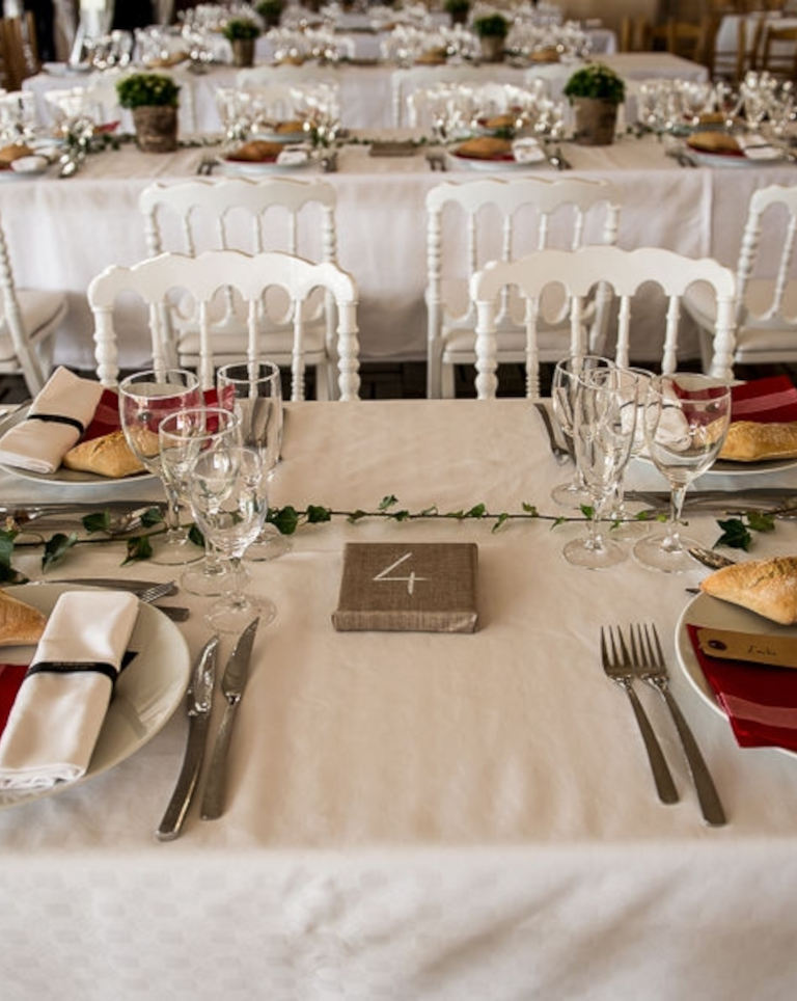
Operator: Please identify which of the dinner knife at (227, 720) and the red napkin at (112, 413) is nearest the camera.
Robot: the dinner knife
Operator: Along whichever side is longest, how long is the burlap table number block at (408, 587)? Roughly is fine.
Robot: roughly 0.1 m
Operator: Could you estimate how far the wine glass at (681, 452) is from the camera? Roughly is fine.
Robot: roughly 1.4 m
